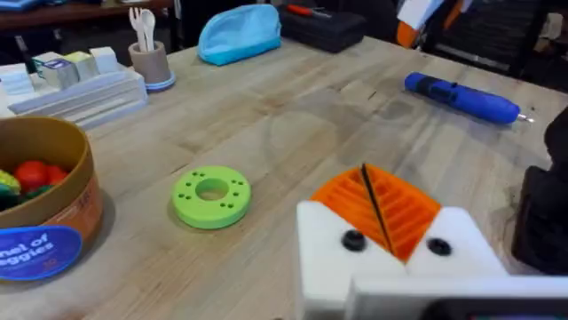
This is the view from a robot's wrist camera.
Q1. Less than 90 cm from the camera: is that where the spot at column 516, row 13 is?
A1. nope

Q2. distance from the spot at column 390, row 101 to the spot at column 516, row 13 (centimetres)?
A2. 123.3 cm

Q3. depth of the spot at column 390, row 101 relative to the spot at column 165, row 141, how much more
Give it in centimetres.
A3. 15.8 cm

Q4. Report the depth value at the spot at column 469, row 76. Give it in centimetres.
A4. 76.1 cm

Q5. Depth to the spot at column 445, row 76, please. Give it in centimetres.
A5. 74.5 cm

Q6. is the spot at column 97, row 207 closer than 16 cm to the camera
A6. nope

